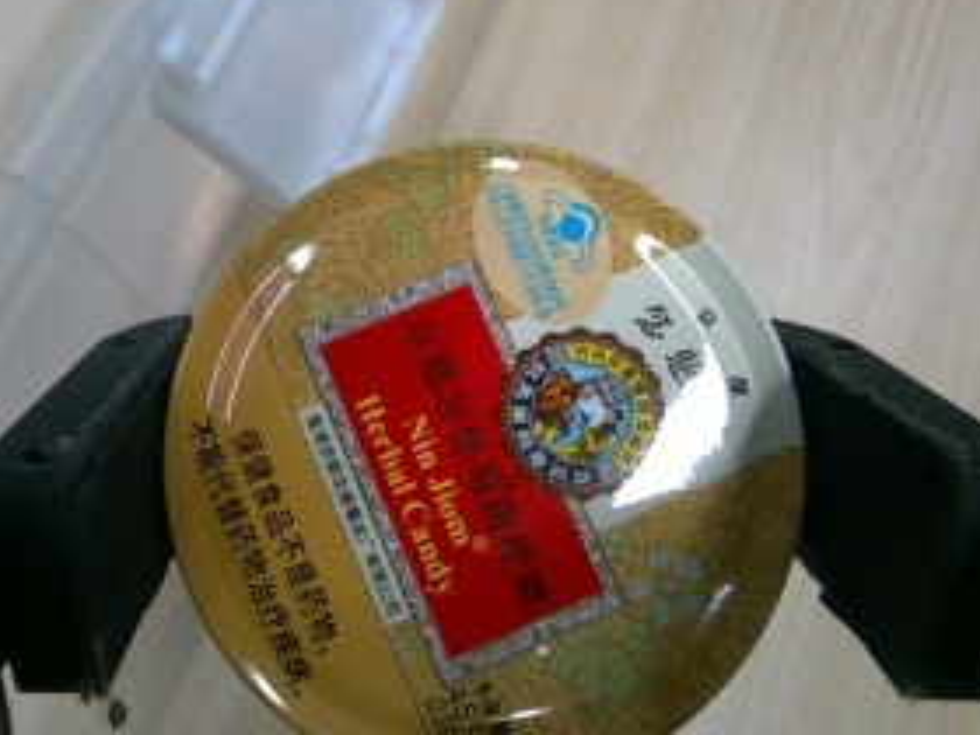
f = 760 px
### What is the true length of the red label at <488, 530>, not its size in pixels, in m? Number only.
0.034

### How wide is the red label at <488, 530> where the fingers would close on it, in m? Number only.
0.014

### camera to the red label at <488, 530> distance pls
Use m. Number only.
0.077

